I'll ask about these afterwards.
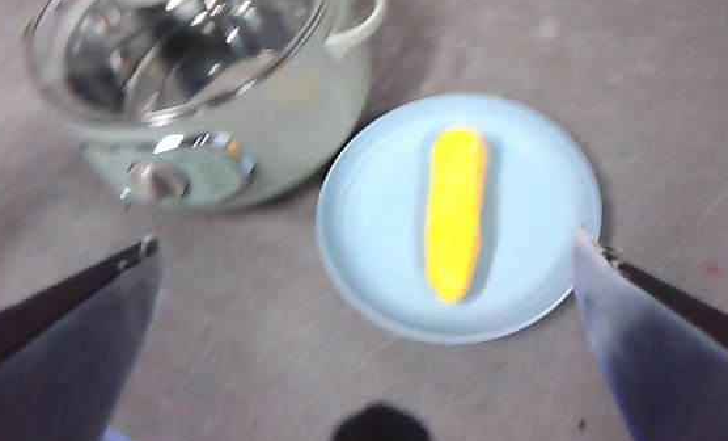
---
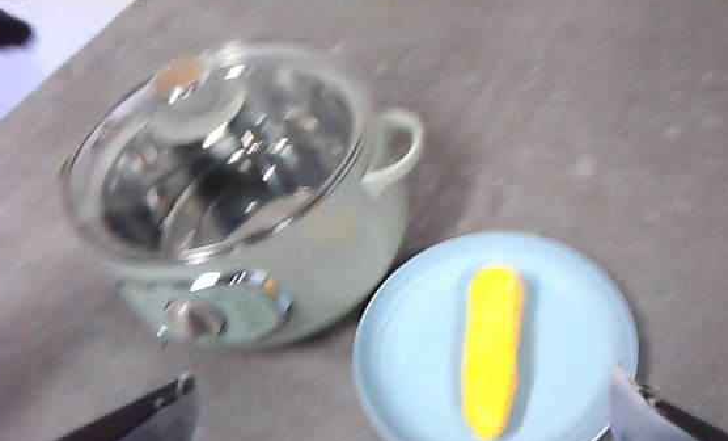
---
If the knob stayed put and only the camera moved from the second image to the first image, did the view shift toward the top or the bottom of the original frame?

the bottom

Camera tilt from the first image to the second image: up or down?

up

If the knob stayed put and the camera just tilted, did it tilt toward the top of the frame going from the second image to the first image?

no

